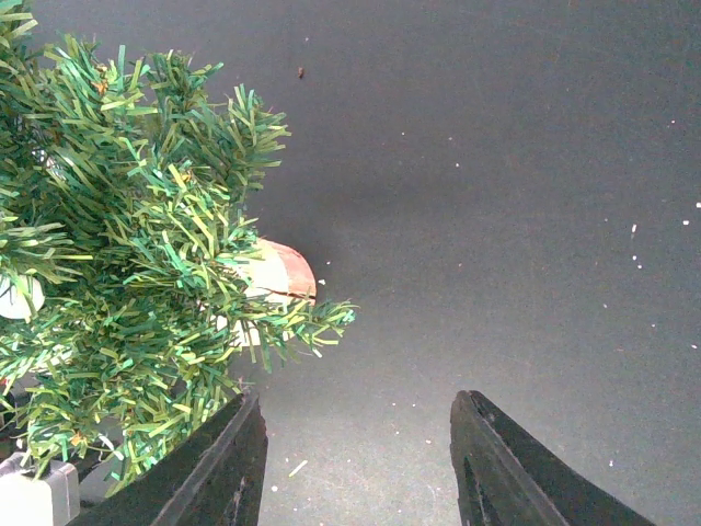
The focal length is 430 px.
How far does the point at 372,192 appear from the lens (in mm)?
382

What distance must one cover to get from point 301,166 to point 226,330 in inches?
9.85

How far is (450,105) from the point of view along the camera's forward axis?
0.364 metres

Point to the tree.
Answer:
(131, 252)

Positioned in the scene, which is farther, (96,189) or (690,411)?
(690,411)

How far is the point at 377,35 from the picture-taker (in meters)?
0.399

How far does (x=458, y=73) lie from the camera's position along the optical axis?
1.197 ft

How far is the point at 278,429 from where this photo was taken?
0.390 m

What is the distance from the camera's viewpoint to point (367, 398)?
0.362 metres

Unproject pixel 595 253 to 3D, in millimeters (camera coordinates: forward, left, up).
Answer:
(309, -181, 8)

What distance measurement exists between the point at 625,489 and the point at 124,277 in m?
0.337

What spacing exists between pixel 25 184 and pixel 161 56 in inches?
3.10

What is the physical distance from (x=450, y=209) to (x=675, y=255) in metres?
0.158

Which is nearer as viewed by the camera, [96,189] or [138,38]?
[96,189]

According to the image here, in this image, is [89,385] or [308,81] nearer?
[89,385]

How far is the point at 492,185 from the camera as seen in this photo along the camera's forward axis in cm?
34.3

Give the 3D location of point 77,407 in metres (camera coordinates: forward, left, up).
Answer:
(0.150, 0.095, -0.051)

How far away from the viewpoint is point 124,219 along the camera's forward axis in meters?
0.190
